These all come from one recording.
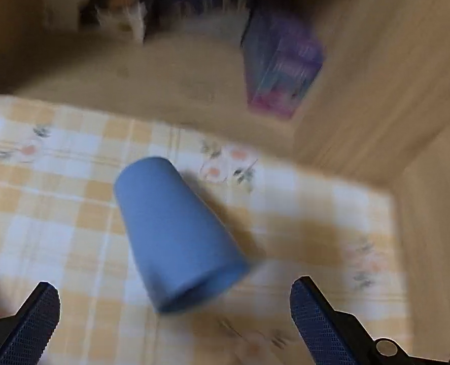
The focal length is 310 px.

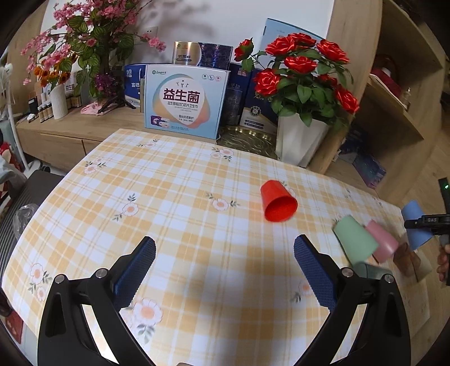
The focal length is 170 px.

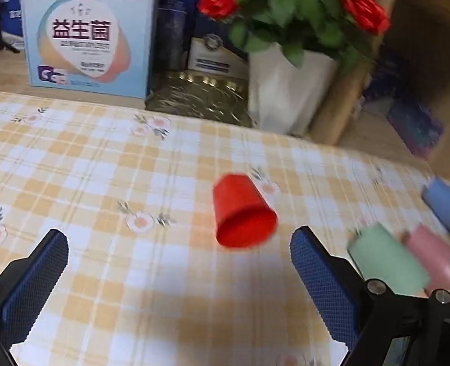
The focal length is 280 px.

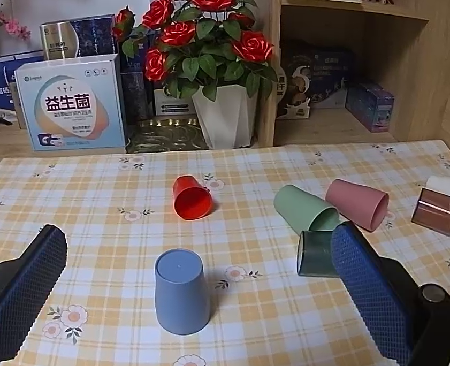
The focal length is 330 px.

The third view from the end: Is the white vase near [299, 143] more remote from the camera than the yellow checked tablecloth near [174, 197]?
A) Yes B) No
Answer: A) Yes
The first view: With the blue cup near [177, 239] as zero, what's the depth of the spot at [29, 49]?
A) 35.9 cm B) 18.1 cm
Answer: B) 18.1 cm
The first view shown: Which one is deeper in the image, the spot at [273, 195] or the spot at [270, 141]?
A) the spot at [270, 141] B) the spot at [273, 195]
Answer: A) the spot at [270, 141]
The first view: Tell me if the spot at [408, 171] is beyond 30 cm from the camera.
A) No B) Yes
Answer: B) Yes
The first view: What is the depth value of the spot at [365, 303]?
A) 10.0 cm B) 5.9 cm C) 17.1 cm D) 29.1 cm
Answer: D) 29.1 cm
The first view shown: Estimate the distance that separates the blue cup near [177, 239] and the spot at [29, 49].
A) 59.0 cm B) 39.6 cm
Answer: B) 39.6 cm
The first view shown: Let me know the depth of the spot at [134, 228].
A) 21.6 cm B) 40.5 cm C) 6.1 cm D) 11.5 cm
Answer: A) 21.6 cm
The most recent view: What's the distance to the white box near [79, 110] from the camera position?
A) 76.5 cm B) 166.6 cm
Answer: A) 76.5 cm
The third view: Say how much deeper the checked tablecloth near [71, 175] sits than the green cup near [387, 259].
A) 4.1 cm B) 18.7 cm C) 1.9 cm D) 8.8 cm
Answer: A) 4.1 cm
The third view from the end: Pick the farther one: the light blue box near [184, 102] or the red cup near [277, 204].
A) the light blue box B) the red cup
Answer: A) the light blue box
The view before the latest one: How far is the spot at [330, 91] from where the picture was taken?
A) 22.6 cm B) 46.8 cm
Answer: B) 46.8 cm
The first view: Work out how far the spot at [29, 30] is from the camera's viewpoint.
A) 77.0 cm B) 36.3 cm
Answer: B) 36.3 cm
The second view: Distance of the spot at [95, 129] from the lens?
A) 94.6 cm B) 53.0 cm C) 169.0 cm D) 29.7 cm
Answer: B) 53.0 cm
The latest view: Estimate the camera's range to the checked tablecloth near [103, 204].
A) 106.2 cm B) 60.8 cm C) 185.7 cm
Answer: B) 60.8 cm
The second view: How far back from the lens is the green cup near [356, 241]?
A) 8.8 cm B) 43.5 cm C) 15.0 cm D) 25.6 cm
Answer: D) 25.6 cm
